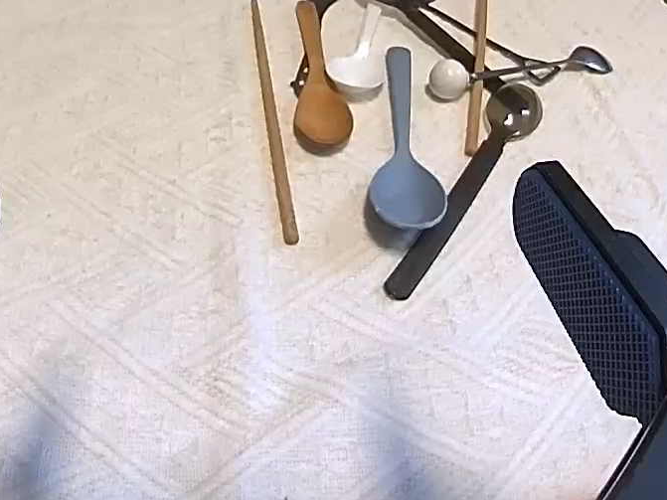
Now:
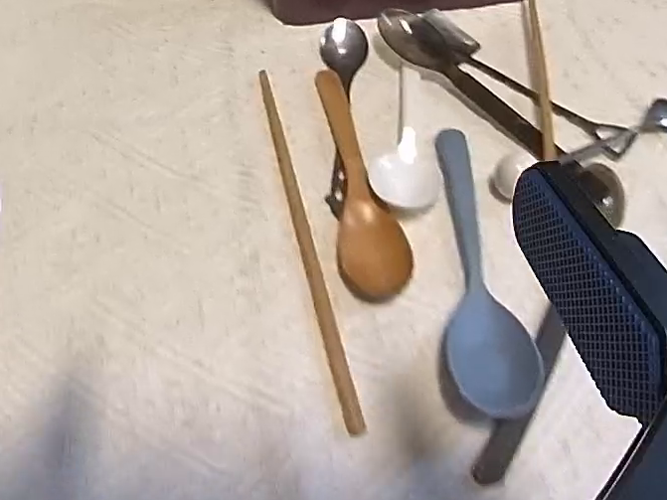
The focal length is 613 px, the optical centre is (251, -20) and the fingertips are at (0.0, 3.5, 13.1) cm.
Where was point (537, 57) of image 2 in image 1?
[481, 7]
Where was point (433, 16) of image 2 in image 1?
out of view
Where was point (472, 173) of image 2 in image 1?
[411, 79]
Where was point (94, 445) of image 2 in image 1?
[78, 236]
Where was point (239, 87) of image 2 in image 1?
[233, 9]
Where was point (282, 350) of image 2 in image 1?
[240, 180]
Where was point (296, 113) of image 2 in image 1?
[277, 29]
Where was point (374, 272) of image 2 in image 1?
[321, 133]
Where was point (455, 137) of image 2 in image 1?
[402, 52]
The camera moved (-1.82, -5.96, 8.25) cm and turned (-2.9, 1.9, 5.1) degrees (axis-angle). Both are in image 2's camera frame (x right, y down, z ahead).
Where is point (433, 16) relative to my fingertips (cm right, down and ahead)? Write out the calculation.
Match in image 1: out of view, so can't triangulate
Estimated depth ≈ 36.6 cm
Right of the camera ≈ 11.3 cm
Down from the camera ≈ 2.2 cm
From the fingertips = (right, down, depth) - fingertips = (11.3, 2.2, 36.6) - (0.0, 3.5, 13.1) = (11.3, -1.3, 23.5) cm
Between the fingers? no
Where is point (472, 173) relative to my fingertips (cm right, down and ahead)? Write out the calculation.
Match in image 1: (411, 79)
Lens distortion: too large to triangulate
Estimated depth ≈ 27.0 cm
Right of the camera ≈ 10.6 cm
Down from the camera ≈ 9.3 cm
From the fingertips = (right, down, depth) - fingertips = (10.6, 9.3, 27.0) - (0.0, 3.5, 13.1) = (10.6, 5.8, 13.9) cm
Between the fingers? no
